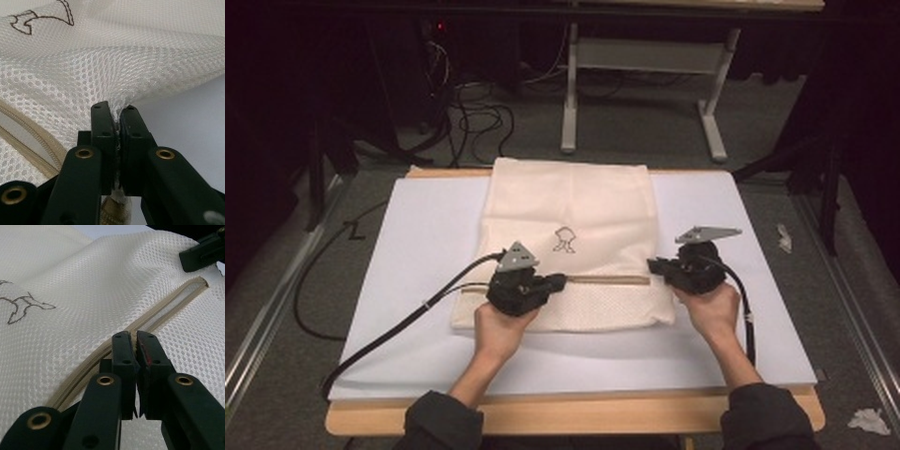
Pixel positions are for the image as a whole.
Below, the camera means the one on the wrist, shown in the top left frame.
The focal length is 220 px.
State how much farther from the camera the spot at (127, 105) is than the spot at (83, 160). 1.9 inches
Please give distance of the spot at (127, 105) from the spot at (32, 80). 2.6 inches
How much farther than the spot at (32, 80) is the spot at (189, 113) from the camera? 2.3 inches
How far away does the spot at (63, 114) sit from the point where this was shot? 5.0 inches
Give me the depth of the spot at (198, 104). 8.0 inches
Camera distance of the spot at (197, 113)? 7.8 inches
